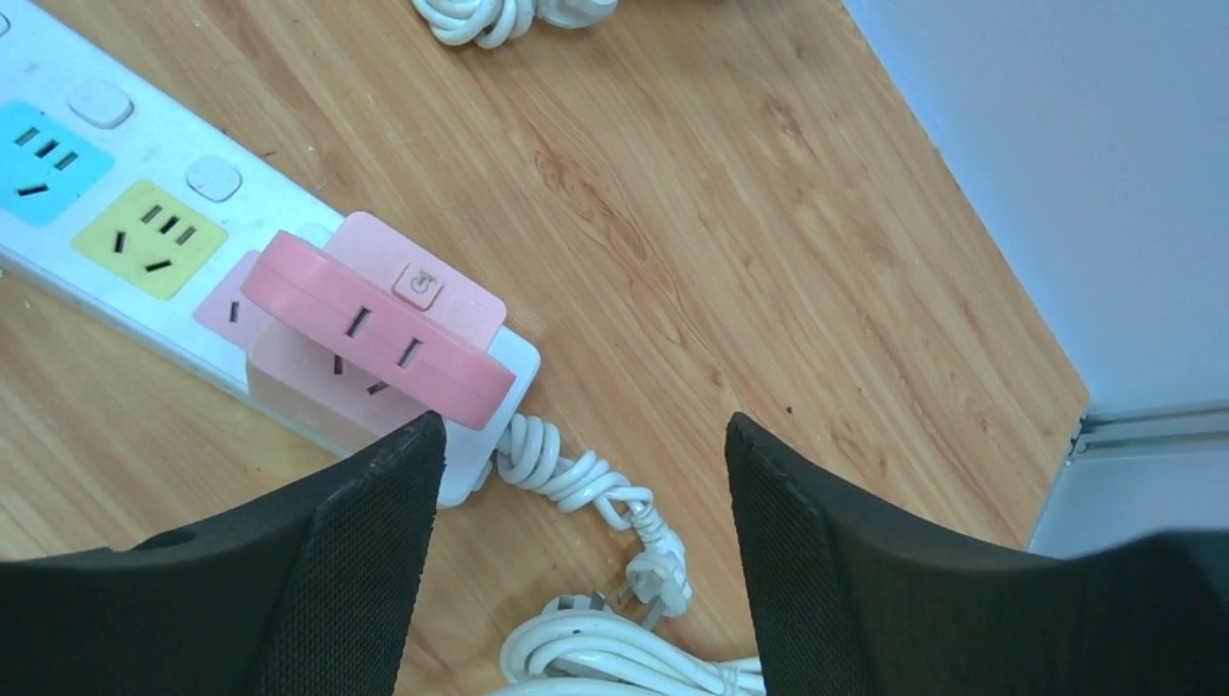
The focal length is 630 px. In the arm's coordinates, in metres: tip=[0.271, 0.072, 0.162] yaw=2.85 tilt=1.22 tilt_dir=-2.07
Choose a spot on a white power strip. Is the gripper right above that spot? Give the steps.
White power strip: pixel (164, 148)
Where the gripper would land: (425, 475)
Error right in the image ~ -0.112 m
Error up in the image ~ 0.109 m
Image right, in the arm's axes = (cos(yaw), sin(yaw)) = (cos(2.85), sin(2.85)) = (-0.958, 0.287)
Image up, in the arm's axes = (-sin(yaw), cos(yaw)) = (-0.287, -0.958)
Move = error right * image right + error up * image up = -0.112 * (-0.958, 0.287) + 0.109 * (-0.287, -0.958) = (0.076, -0.137) m
Target = tip + move = (0.271, 0.072) + (0.076, -0.137) = (0.347, -0.065) m
Length of the move = sqrt(0.076**2 + (-0.137)**2) = 0.157 m
Lined up (within 0.02 m)? 0.157 >= 0.02, so no
